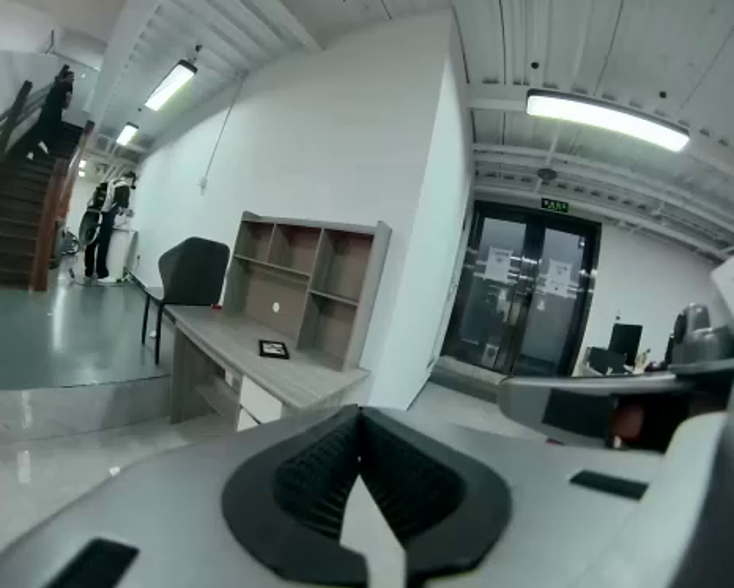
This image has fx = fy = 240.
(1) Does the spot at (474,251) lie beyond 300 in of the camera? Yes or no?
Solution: No.
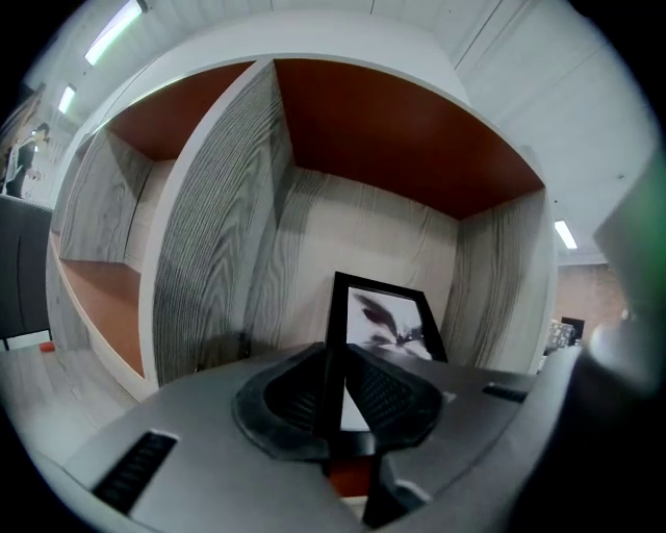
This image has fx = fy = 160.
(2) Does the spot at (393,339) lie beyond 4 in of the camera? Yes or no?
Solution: Yes.
